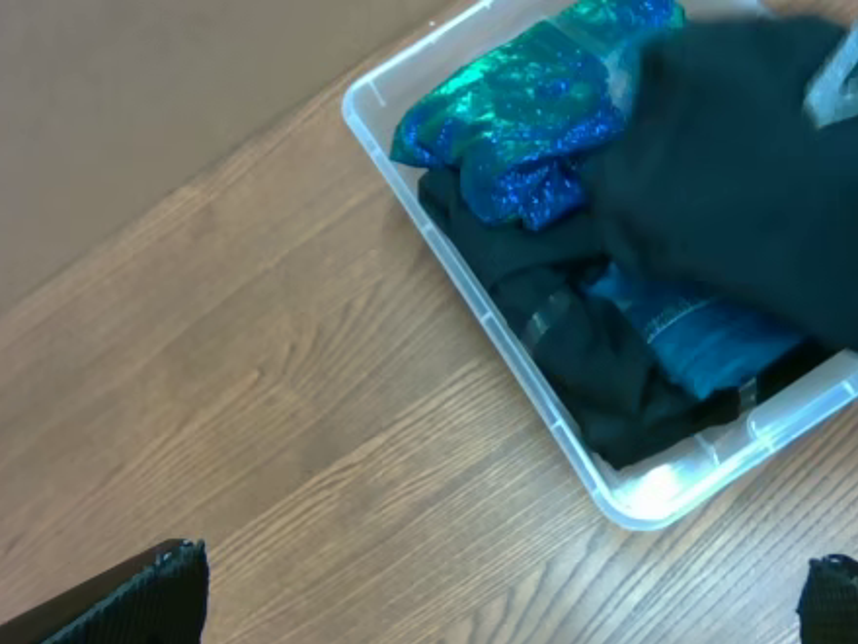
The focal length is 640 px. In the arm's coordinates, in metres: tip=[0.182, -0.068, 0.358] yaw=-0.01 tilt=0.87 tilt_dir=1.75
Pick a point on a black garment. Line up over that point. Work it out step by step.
Black garment: at (833, 223)
Going straight down, the gripper lands at: (619, 608)
Offset right in the picture ~ 0.111 m
Offset up in the picture ~ 0.155 m
Picture right, in the arm's axes = (cos(yaw), sin(yaw)) = (cos(-0.01), sin(-0.01)) = (1.000, -0.010)
Picture up, in the arm's axes = (-sin(yaw), cos(yaw)) = (0.010, 1.000)
Move = offset right * picture right + offset up * picture up = 0.111 * (1.000, -0.010) + 0.155 * (0.010, 1.000) = (0.113, 0.154) m
Goal = tip + move = (0.182, -0.068) + (0.113, 0.154) = (0.295, 0.086) m
Length of the move = sqrt(0.113**2 + 0.154**2) = 0.191 m
Lined up already (within 0.02 m)? 0.191 >= 0.02, so no
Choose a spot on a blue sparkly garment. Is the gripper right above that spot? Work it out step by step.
Blue sparkly garment: at (527, 108)
Going straight down, the gripper lands at: (619, 608)
Offset right in the picture ~ -0.036 m
Offset up in the picture ~ 0.296 m
Picture right, in the arm's axes = (cos(yaw), sin(yaw)) = (cos(-0.01), sin(-0.01)) = (1.000, -0.010)
Picture up, in the arm's axes = (-sin(yaw), cos(yaw)) = (0.010, 1.000)
Move = offset right * picture right + offset up * picture up = -0.036 * (1.000, -0.010) + 0.296 * (0.010, 1.000) = (-0.033, 0.296) m
Goal = tip + move = (0.182, -0.068) + (-0.033, 0.296) = (0.149, 0.228) m
Length of the move = sqrt((-0.033)**2 + 0.296**2) = 0.298 m
Lined up (within 0.02 m)? 0.298 >= 0.02, so no
